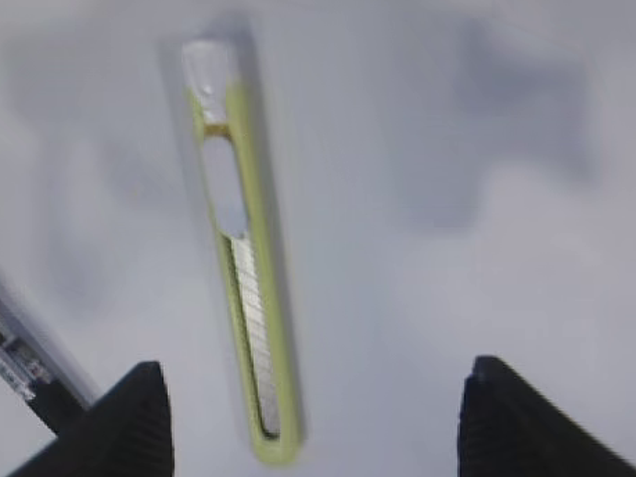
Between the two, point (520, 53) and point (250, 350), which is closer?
point (520, 53)

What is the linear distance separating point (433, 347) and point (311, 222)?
0.051 meters

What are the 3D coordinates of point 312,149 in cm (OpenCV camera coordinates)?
(-0.2, -2.5, 18.9)

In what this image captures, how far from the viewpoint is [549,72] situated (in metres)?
0.171

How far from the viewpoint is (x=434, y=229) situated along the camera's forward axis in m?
0.189

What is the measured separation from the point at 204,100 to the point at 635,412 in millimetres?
147

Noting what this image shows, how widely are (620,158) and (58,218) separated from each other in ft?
0.532

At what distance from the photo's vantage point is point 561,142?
175mm

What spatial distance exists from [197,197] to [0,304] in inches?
3.14

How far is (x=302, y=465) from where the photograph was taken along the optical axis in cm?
22.0

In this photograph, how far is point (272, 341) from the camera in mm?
202

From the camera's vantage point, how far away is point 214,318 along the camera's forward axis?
21.1 centimetres

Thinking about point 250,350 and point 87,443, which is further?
point 250,350

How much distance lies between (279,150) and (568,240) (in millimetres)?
82

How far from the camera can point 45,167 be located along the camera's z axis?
20.8 cm

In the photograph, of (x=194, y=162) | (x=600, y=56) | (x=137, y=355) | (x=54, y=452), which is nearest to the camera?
(x=54, y=452)

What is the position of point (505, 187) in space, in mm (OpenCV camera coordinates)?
(50, -14, 182)

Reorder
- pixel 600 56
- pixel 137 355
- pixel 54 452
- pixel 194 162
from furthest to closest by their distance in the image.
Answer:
pixel 137 355 → pixel 194 162 → pixel 600 56 → pixel 54 452

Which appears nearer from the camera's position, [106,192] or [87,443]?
[87,443]

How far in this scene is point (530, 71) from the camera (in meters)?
0.172

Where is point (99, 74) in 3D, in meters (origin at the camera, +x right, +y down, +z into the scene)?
(-0.063, -0.047, 0.195)

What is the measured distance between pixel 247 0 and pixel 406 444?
0.138m

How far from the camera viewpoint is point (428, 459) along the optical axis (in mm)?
210
